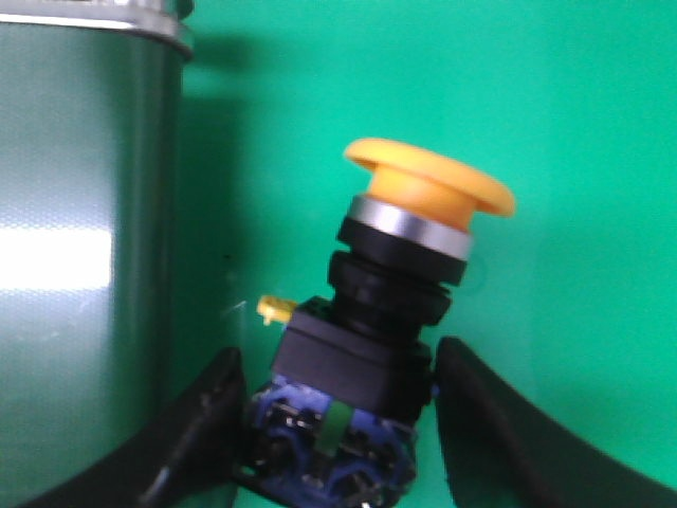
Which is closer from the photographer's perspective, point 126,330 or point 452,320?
point 126,330

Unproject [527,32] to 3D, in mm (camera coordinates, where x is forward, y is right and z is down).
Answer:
(195, 69, -79)

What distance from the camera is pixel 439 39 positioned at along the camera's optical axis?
0.19 m

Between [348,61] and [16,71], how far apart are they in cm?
10.4

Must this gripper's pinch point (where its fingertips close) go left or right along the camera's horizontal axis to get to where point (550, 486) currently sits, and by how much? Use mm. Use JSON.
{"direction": "right", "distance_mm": 25}

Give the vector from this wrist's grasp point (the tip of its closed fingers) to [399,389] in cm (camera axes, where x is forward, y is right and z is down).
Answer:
(-2.0, 1.0, -0.4)

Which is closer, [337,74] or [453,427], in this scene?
[453,427]

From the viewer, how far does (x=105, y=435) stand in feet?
0.39

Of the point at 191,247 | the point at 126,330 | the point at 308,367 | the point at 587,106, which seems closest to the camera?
the point at 308,367

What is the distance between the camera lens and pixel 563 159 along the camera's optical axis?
7.60 inches

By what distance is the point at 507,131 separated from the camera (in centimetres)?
19.1

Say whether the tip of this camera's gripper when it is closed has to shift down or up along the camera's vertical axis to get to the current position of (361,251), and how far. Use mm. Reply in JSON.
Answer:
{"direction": "up", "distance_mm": 30}

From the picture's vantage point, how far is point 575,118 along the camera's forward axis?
195 millimetres

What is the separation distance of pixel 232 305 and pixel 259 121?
0.06 meters

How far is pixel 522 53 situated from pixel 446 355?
13.6cm

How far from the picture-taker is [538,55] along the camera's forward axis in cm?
19.5

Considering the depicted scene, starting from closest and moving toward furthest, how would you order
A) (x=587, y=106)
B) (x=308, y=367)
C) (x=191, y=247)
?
(x=308, y=367), (x=191, y=247), (x=587, y=106)

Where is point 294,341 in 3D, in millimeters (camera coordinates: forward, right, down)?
(100, -9, 19)

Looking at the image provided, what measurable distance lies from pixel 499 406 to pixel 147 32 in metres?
0.11

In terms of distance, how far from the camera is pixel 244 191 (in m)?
0.18

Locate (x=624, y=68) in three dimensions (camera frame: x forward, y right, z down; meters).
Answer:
(0.200, 0.108, -0.067)

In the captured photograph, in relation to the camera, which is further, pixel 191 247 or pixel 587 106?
pixel 587 106

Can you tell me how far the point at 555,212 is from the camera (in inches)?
7.52

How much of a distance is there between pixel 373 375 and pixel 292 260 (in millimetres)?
86

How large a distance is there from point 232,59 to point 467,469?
147mm

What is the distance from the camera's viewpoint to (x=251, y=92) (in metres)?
0.18

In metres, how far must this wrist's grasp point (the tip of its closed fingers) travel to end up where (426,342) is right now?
0.07
